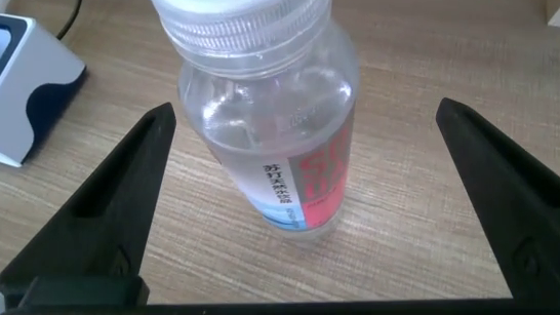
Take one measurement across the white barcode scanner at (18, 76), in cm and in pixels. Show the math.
True size: about 12.3 cm
Opposite edges: (18, 16), (18, 165)
Apparent size = 165 - 16 = 149 px
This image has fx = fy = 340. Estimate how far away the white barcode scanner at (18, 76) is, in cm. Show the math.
Depth = focal length * true size / apparent size = 340 * 12.3 / 149 = 28.1 cm
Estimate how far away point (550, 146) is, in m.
0.244
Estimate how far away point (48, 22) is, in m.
0.376
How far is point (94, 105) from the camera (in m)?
0.316
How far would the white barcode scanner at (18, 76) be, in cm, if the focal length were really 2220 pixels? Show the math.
Depth = focal length * true size / apparent size = 2220 * 12.3 / 149 = 183.3 cm
